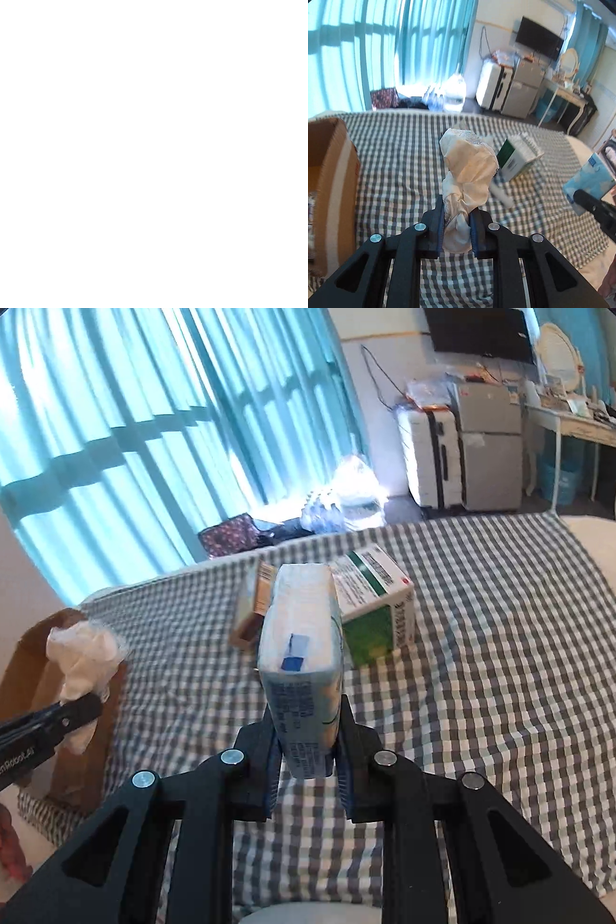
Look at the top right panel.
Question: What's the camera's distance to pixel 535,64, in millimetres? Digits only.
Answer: 1303

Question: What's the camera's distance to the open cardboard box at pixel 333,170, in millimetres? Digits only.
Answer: 154

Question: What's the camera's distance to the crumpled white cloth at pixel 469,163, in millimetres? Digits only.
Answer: 107

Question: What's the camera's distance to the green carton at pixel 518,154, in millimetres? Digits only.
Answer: 298

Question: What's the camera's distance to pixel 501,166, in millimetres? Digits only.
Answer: 357

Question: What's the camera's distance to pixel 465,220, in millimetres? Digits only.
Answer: 91

